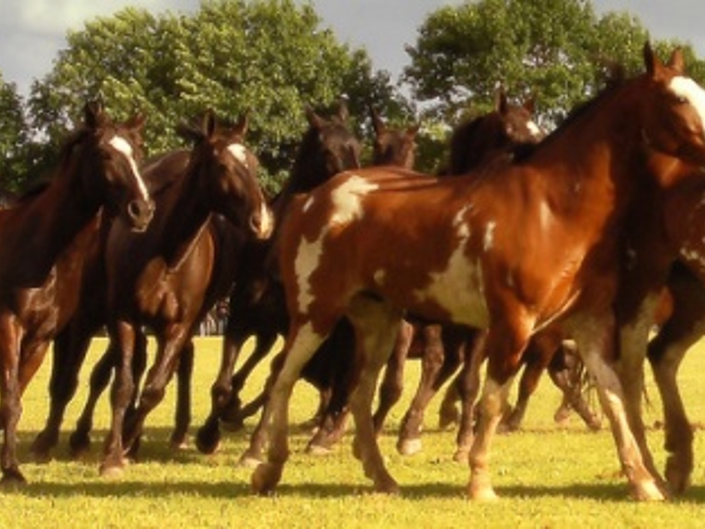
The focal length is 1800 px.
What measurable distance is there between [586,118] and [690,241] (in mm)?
1049

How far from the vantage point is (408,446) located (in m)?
16.0

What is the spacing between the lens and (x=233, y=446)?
1726cm

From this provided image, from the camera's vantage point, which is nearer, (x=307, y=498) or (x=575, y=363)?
(x=307, y=498)

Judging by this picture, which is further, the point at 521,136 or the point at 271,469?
the point at 521,136

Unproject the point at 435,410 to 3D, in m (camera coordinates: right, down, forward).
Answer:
(1.04, 1.83, 22.50)

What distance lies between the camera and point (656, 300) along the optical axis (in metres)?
12.0

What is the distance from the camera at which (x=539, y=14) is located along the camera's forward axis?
220 ft

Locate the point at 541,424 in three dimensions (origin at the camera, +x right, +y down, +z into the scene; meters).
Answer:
(2.10, 1.78, 19.97)

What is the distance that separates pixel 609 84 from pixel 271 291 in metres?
5.78

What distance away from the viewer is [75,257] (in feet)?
45.9

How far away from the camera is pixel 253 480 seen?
12.1m

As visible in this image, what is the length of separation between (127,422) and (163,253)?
148 centimetres

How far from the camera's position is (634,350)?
39.5 feet

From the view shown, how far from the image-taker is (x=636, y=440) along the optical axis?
1202 cm

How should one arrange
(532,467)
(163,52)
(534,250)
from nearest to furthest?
(534,250) → (532,467) → (163,52)

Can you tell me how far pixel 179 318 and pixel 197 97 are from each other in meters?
48.3

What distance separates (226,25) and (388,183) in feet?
177

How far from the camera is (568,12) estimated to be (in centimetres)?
6746

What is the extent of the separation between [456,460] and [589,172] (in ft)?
14.5

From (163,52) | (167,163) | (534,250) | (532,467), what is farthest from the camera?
(163,52)

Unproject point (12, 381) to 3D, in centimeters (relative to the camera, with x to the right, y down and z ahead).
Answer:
(-253, 87, 1344)

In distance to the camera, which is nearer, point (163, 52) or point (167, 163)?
point (167, 163)
